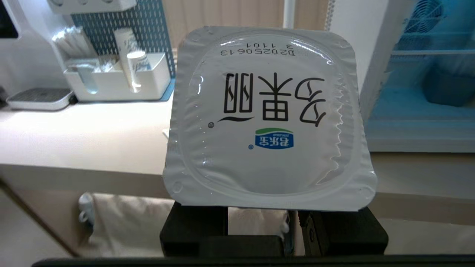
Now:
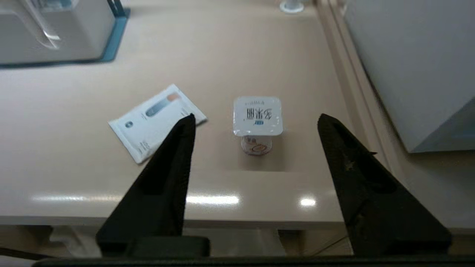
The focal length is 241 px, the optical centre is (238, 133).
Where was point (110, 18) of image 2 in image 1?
[168, 78]
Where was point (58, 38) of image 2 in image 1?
[140, 86]
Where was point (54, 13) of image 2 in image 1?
[142, 72]
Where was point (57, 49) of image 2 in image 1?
[136, 93]
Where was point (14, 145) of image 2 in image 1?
[107, 140]
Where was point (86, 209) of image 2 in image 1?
[146, 171]
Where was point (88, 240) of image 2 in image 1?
[117, 244]
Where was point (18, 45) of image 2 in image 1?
[116, 89]
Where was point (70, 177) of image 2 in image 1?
[138, 156]
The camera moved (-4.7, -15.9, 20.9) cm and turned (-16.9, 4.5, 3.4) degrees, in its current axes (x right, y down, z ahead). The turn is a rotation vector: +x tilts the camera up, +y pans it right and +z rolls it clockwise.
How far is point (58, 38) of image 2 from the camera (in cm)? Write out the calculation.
Same point in image 1: (140, 86)
Lens distortion: small
Without the rotation = (140, 86) rotated by (16.9, -4.5, -3.4) degrees = (99, 9)
Shift in x = 99 - 58 = 41 px
Pixels from centre = 99 - 238 = -139 px
Depth = (focal length * move right - pixels from centre * move ahead) / shift = (241 * (-4.7) - (-139) * 20.9) / 41 = (-1132.7 - (-2905.1)) / 41 = 1772.4 / 41 = 43.2 cm
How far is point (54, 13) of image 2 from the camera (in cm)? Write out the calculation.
Same point in image 1: (142, 72)
Lens distortion: small
Without the rotation = (142, 72) rotated by (16.9, -4.5, -3.4) degrees = (98, -9)
Shift in x = 98 - 54 = 44 px
Pixels from centre = 98 - 238 = -140 px
Depth = (focal length * move right - pixels from centre * move ahead) / shift = (241 * (-4.7) - (-140) * 20.9) / 44 = (-1132.7 - (-2926)) / 44 = 1793.3 / 44 = 40.8 cm
